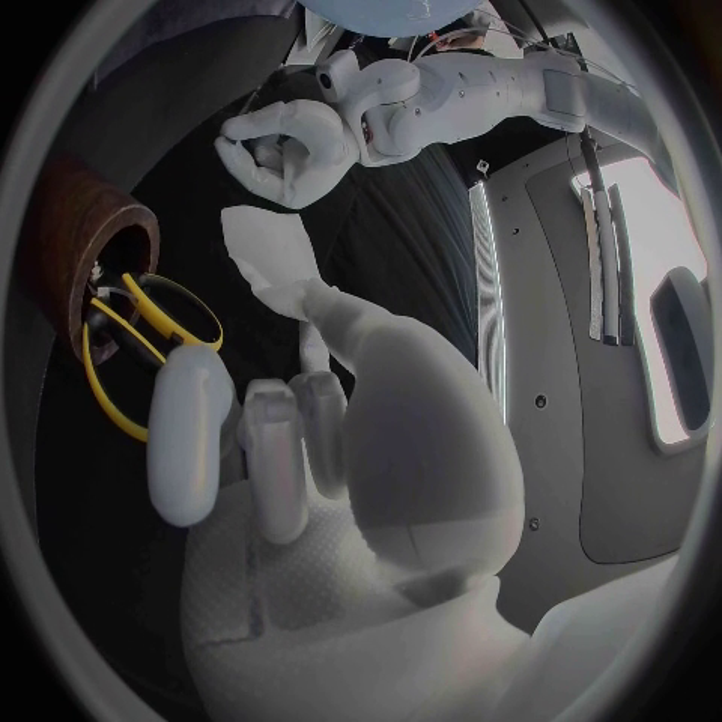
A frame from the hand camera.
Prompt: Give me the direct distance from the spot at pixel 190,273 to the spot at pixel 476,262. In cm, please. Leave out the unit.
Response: 225

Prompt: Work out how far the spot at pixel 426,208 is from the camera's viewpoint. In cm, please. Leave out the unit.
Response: 120

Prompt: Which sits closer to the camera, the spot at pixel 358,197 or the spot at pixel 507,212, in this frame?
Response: spot at pixel 358,197

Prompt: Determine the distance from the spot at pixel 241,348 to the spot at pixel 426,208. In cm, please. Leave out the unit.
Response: 136

